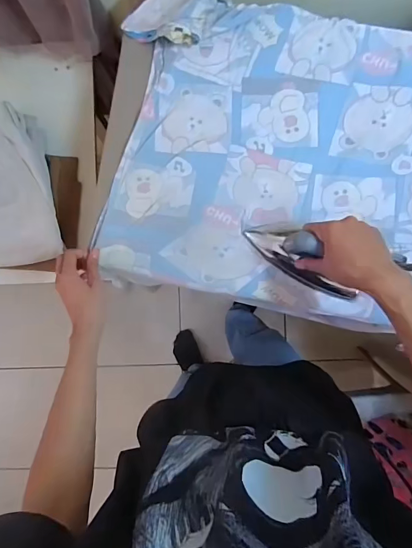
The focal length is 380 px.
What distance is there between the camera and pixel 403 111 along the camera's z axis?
647 millimetres

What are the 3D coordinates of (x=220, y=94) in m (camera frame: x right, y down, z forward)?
(0.020, -0.302, 0.640)

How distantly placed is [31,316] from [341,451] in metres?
1.556

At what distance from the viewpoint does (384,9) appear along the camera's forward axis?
0.859 m

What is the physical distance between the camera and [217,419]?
18.46 inches

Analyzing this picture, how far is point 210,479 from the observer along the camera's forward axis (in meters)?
0.357

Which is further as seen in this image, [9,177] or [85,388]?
[9,177]

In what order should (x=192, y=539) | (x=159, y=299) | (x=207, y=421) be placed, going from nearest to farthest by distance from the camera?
(x=192, y=539) < (x=207, y=421) < (x=159, y=299)

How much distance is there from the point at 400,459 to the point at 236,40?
34.44 inches

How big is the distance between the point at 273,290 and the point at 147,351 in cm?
93.2

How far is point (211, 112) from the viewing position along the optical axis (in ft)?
2.090

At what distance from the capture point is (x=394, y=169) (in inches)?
25.67

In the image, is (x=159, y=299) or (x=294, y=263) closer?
(x=294, y=263)

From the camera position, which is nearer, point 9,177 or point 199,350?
point 9,177

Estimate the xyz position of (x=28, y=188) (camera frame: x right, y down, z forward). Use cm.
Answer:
(-32.6, -15.7, 65.8)

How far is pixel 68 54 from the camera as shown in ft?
2.376

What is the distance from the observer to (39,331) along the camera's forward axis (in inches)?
65.66

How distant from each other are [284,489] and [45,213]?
0.580 metres

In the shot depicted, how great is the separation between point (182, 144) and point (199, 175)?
0.060 m

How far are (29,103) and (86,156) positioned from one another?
0.595 feet

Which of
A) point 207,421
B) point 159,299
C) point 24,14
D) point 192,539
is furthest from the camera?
point 159,299

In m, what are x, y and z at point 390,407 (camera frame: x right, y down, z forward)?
(0.463, 0.343, 1.018)

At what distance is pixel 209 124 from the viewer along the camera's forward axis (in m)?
0.637
